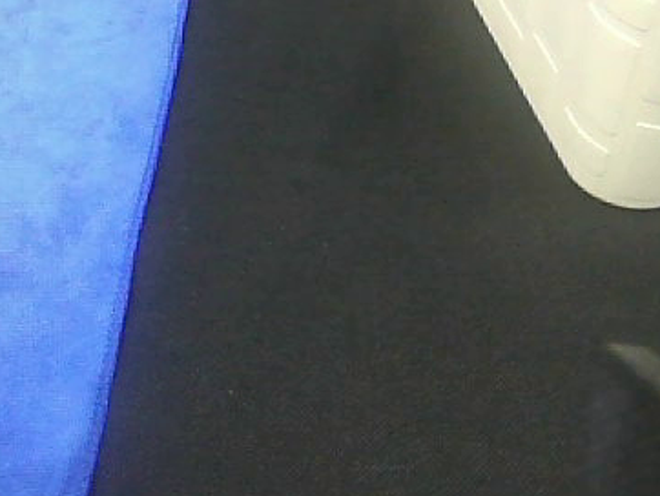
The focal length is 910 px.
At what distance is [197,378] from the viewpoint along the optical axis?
1.309 feet

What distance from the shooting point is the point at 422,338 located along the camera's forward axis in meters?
0.410

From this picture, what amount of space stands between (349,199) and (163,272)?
0.098 meters

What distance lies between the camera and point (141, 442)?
38.3 cm

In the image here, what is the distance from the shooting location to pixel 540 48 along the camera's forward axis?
1.439 ft

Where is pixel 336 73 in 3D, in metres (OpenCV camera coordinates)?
(0.004, -0.097, 0.502)

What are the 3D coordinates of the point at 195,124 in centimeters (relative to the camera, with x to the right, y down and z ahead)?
(-7.2, -6.6, 48.1)

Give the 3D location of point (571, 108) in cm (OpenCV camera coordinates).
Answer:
(10.9, -6.4, 42.2)

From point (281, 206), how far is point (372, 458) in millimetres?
133

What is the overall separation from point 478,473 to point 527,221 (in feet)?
0.417

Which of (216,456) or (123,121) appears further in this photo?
(123,121)

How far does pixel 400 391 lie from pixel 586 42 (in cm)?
16.4

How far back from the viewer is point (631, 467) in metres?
0.112

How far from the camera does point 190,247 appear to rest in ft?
1.435

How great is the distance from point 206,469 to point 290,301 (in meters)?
0.085

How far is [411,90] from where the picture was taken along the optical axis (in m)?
0.494

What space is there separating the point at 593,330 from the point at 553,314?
0.017 m

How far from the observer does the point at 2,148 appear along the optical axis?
0.473 metres

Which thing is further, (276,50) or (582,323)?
(276,50)

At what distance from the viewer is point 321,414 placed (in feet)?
1.277

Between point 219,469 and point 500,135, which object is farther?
point 500,135
